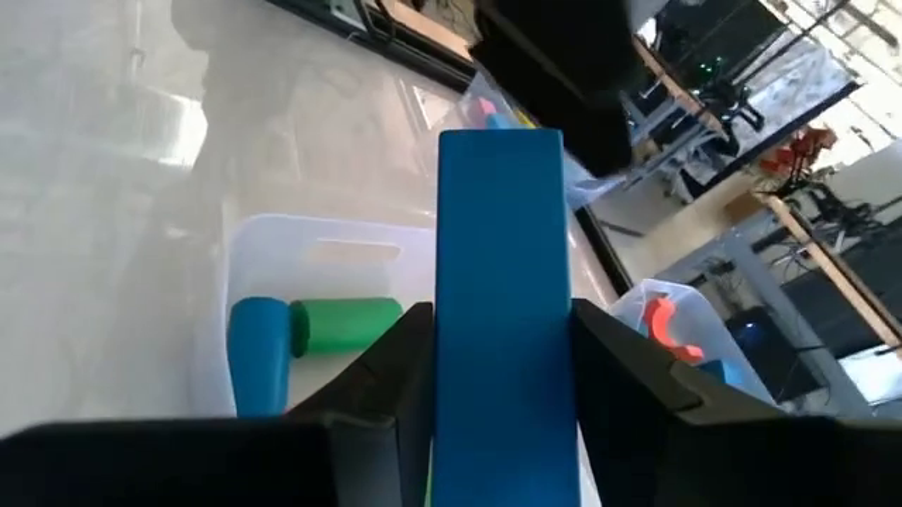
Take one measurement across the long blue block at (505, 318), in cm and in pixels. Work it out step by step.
Real size ≈ 2.8 cm
Opposite edges: (437, 318), (567, 318)
Size in the image = 567 - 437 = 130 px
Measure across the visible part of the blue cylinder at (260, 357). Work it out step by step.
Real size ≈ 2.5 cm
Opposite edges: (229, 357), (289, 357)
Size in the image = 289 - 229 = 60 px
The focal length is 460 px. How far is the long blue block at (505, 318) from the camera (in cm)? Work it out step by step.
Distance = focal length · real size / size in the image = 460 · 2.8 / 130 = 9.9 cm
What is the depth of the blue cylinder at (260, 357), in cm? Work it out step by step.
Distance = focal length · real size / size in the image = 460 · 2.5 / 60 = 19.2 cm
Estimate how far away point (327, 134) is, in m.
0.374
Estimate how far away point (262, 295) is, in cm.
22.7
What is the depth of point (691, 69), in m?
3.157
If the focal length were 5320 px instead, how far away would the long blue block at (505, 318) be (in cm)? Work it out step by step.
Distance = focal length · real size / size in the image = 5320 · 2.8 / 130 = 114.6 cm
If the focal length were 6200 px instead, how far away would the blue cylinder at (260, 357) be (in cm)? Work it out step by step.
Distance = focal length · real size / size in the image = 6200 · 2.5 / 60 = 258.3 cm
